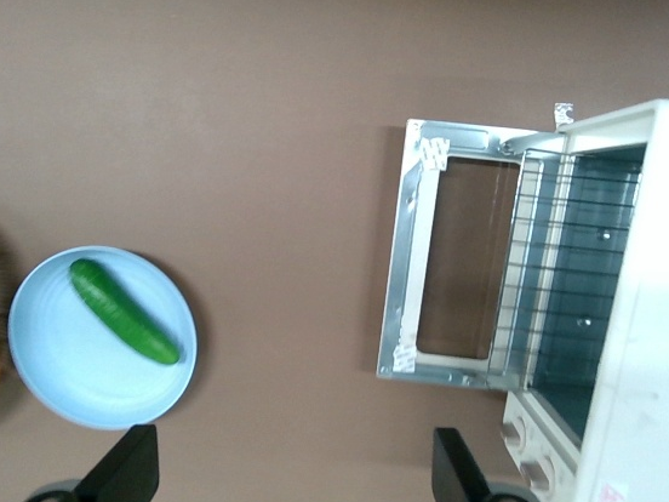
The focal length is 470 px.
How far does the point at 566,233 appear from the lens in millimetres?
489

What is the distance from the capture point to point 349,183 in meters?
0.541

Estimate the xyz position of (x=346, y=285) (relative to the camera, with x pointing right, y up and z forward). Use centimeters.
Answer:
(1.4, -4.2, 55.9)

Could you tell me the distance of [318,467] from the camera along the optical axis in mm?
592

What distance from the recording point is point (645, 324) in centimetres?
33.9

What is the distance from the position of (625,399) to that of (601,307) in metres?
0.170

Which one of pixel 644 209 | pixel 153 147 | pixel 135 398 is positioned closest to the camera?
pixel 644 209

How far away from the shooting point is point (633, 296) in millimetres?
337

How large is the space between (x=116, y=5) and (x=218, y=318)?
0.370m

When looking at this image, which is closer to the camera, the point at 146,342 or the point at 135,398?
the point at 146,342

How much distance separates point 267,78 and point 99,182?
23.0 cm

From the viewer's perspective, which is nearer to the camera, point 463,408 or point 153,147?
point 153,147

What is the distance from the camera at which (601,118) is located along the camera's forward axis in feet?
1.321

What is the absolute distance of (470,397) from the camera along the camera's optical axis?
0.575 metres

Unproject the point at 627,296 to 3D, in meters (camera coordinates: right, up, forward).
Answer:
(0.213, -0.033, 0.337)

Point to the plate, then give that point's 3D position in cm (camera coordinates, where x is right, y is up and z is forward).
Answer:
(50, 375), at (-35.3, -15.5, 57.0)

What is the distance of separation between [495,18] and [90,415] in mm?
664

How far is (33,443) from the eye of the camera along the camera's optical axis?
1.962ft

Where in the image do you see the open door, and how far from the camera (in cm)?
(404, 256), 51.3 cm
